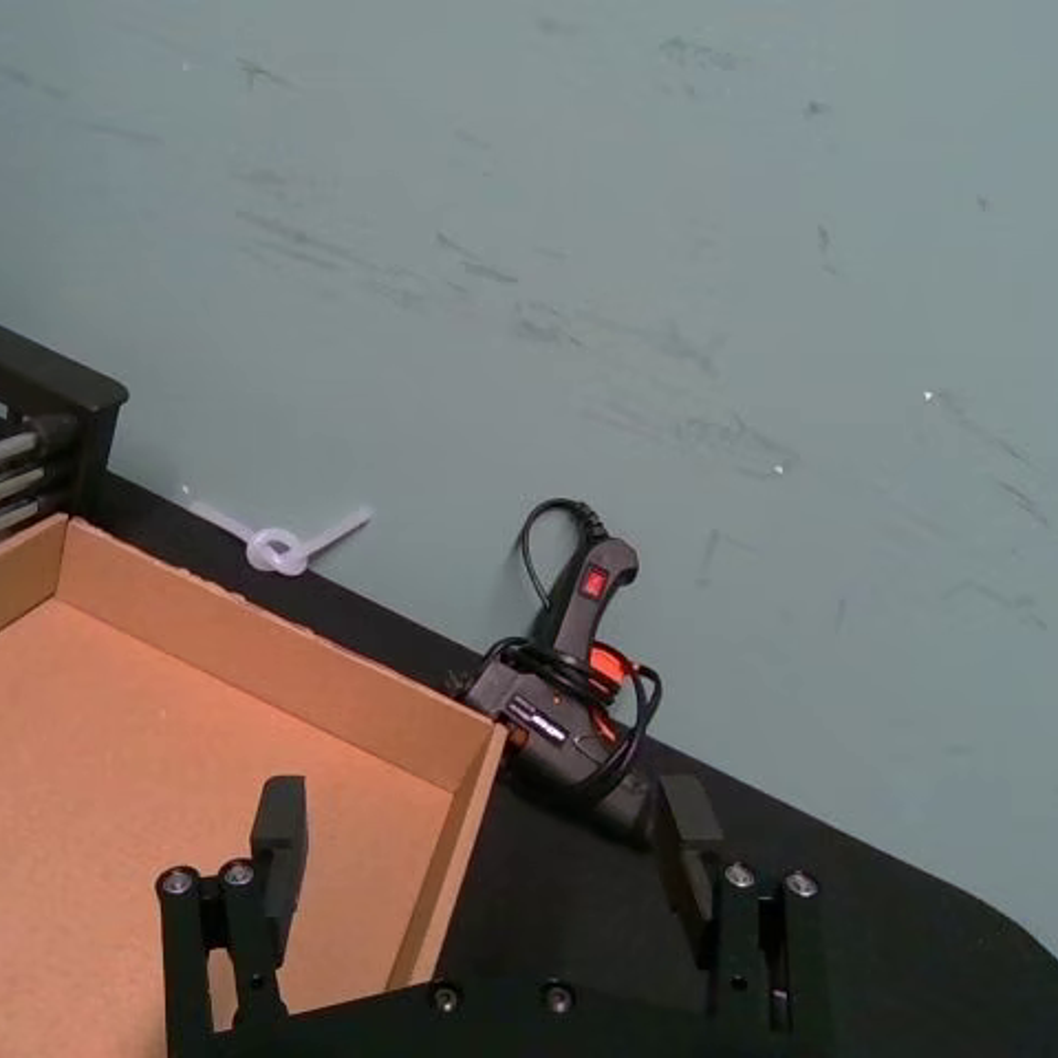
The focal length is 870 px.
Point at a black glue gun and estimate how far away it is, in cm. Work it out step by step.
Location: (547, 684)
Endpoints: (554, 801), (576, 500)
Apparent size = √((576 - 554)² + (801 - 500)²) = 302 px
Physical size ≈ 13.3 cm
Distance = focal length × physical size / apparent size = 870 × 13.3 / 302 = 38.3 cm
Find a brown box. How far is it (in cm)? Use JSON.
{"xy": [67, 715], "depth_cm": 31.3}
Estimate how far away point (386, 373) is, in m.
0.41
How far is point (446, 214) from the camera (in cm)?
37.1
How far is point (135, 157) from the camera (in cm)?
40.9
